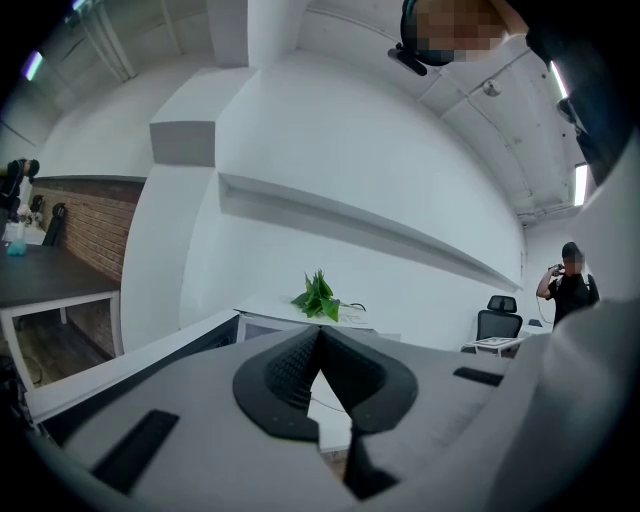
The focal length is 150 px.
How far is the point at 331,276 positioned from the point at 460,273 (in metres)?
1.299

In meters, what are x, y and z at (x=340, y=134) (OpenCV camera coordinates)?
(0.118, -0.687, 0.726)

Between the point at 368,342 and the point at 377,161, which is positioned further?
the point at 377,161

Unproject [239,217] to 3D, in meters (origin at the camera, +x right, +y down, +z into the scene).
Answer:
(-0.424, -0.195, 0.730)

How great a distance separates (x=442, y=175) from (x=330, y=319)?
1.357 meters

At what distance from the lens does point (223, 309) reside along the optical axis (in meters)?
0.683

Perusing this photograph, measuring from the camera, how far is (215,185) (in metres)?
0.580

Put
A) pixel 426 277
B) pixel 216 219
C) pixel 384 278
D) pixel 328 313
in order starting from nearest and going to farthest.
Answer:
pixel 328 313
pixel 216 219
pixel 384 278
pixel 426 277

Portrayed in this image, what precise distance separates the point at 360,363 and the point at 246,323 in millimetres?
322

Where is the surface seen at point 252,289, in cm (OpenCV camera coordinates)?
(-34.6, 18.1, 72.6)

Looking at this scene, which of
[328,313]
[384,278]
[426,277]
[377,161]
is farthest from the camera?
[426,277]

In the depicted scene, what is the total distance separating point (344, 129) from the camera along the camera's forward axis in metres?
0.737

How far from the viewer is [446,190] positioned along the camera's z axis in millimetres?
914

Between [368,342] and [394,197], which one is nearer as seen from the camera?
[368,342]

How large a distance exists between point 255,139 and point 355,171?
538 millimetres

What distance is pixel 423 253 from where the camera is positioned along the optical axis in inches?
39.37

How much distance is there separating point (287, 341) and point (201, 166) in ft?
2.674

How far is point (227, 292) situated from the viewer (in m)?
0.695

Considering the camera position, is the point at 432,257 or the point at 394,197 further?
the point at 432,257

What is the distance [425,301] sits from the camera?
0.987m

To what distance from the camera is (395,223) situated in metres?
0.792

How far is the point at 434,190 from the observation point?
86.9 cm

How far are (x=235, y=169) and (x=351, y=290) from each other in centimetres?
86.9
